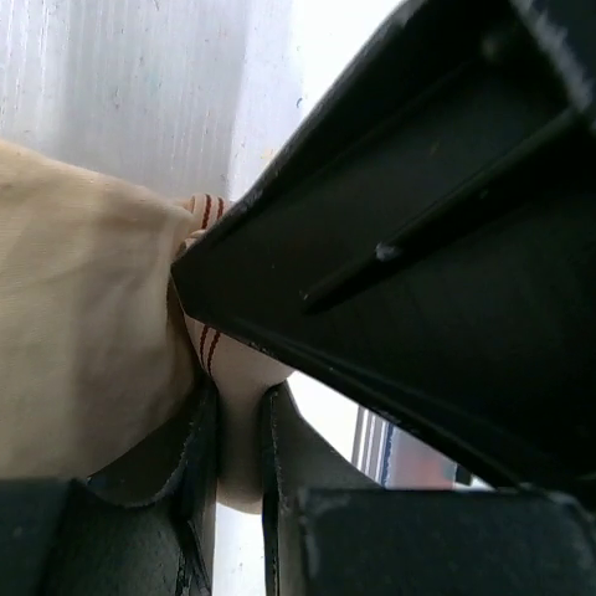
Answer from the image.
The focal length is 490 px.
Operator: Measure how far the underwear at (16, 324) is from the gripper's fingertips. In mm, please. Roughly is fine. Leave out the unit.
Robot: 68
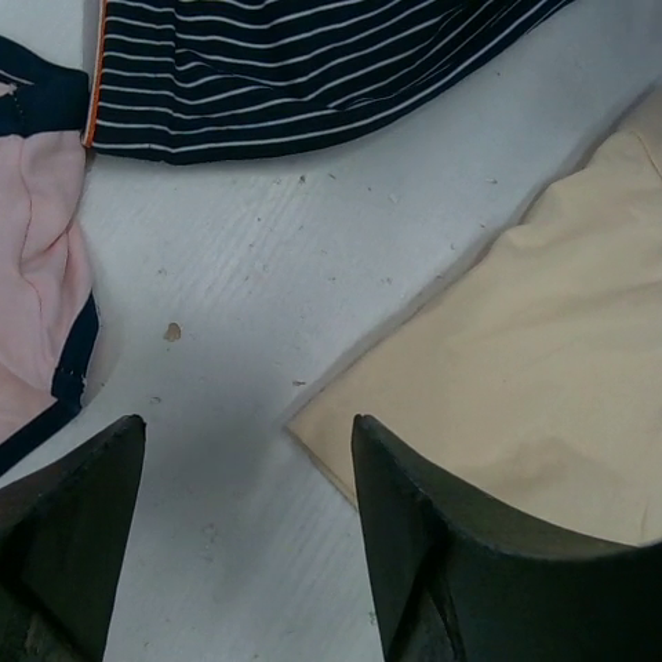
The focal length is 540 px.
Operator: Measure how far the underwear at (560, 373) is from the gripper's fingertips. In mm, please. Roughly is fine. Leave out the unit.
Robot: 130
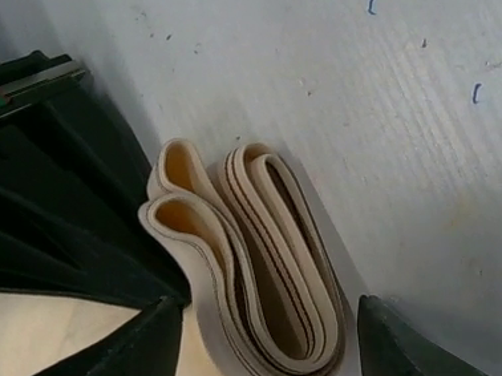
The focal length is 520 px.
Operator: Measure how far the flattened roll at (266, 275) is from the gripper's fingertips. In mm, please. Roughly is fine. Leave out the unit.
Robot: 11
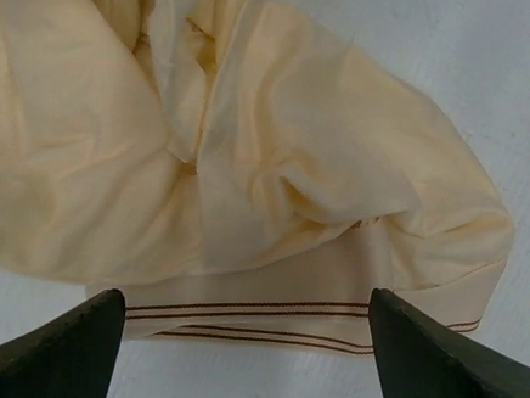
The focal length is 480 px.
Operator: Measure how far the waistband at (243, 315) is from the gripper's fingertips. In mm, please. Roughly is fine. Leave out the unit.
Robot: 47
